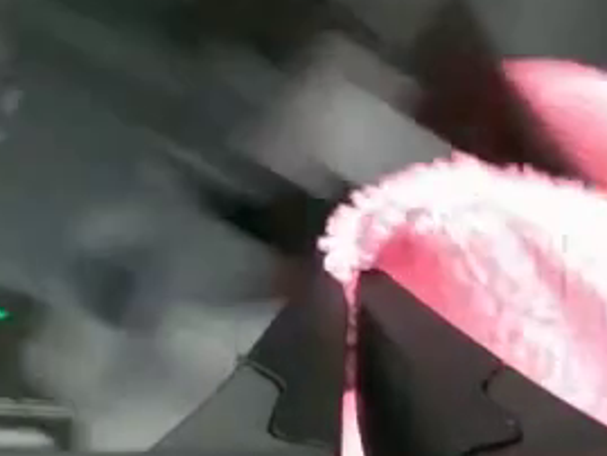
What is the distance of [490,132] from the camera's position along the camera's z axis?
0.515 feet

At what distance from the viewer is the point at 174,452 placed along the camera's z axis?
0.120 ft

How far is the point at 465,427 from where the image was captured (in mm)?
64

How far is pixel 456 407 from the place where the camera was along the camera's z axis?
0.067 m

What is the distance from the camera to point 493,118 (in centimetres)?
15.7

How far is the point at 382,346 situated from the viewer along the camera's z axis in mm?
85

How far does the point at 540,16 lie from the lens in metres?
0.209

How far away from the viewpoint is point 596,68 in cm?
19.0
